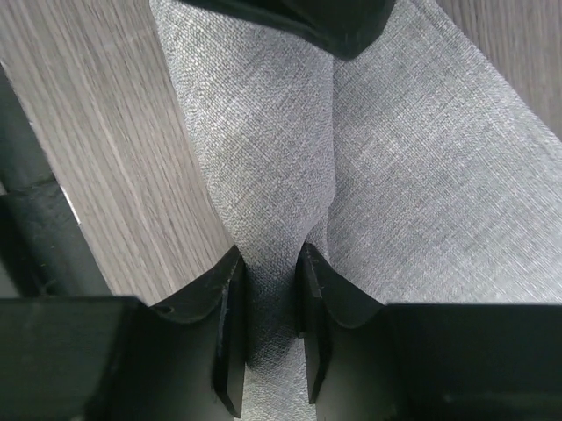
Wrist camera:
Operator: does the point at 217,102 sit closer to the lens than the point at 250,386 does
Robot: Yep
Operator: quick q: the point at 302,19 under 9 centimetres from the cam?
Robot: Yep
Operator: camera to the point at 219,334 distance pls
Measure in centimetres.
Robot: 7.1 centimetres
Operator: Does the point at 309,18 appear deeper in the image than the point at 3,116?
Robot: Nope
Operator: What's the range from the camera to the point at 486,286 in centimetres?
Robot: 16.0 centimetres
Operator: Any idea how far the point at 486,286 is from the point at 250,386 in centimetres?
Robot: 11.6 centimetres
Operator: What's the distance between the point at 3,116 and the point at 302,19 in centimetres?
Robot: 15.1 centimetres
